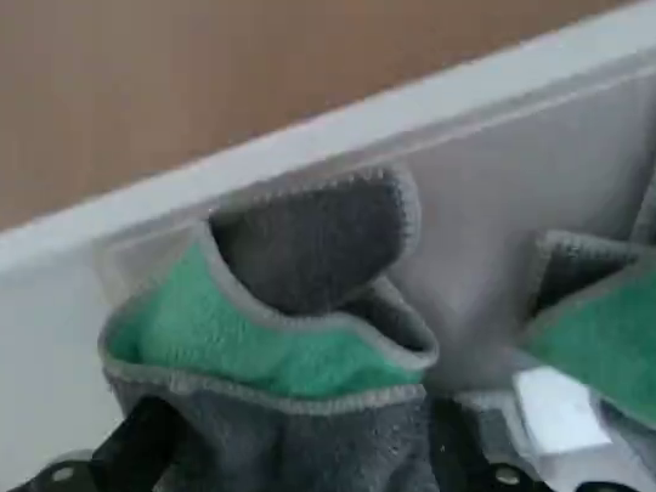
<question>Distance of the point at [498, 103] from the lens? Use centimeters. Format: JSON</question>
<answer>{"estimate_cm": 13.1}</answer>
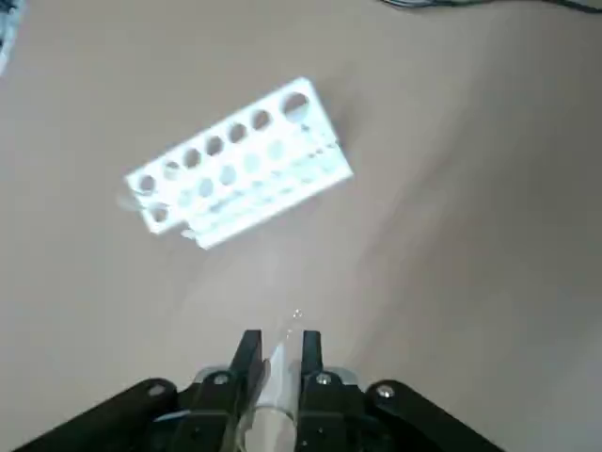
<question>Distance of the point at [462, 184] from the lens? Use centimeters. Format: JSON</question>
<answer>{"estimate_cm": 43.2}</answer>
